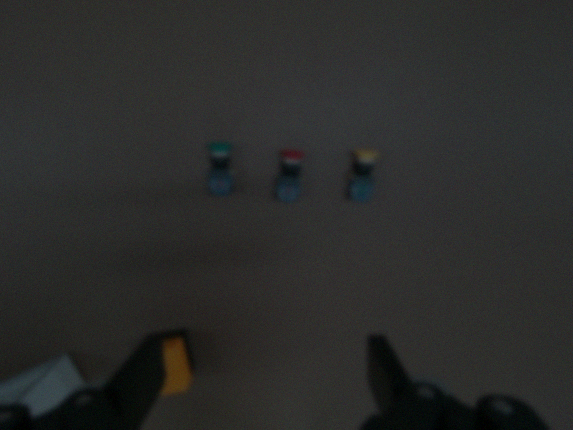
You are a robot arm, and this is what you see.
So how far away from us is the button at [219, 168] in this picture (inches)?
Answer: 20.7 in, roughly.
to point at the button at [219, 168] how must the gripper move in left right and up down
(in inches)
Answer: You'd go 3.5 in to the left and 3.5 in up.
